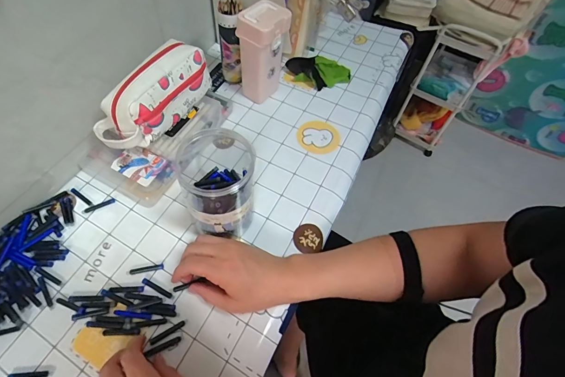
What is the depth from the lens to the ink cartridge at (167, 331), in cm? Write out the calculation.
Opposite edges: (148, 343), (185, 322)
Real size across the view ≈ 5.4 cm
Size in pixels = √((185 - 148)² + (343 - 322)²) = 43 px
Focal length ≈ 330 px
Distance = focal length · real size / size in pixels = 330 · 5.4 / 43 = 41.4 cm
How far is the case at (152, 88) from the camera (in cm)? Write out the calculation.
Opposite edges: (103, 143), (203, 53)
Real size across the view ≈ 21.9 cm
Size in pixels = √((203 - 103)² + (143 - 53)²) = 135 px
Distance = focal length · real size / size in pixels = 330 · 21.9 / 135 = 53.5 cm
